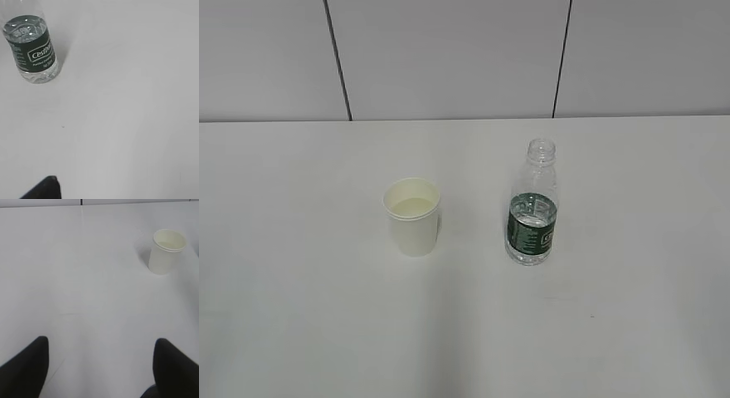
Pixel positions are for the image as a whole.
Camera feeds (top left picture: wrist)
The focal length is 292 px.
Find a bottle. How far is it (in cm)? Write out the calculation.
Pixel: (30, 48)
Opposite edges: (9, 44), (48, 32)
Apparent size = √((48 − 9)² + (44 − 32)²) = 41 px
Actual size ≈ 5.3 cm
Distance from the camera = focal length × actual size ÷ apparent size = 292 × 5.3 ÷ 41 = 37.7 cm
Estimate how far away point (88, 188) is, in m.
0.350
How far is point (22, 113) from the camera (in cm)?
41.4
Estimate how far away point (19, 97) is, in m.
0.431
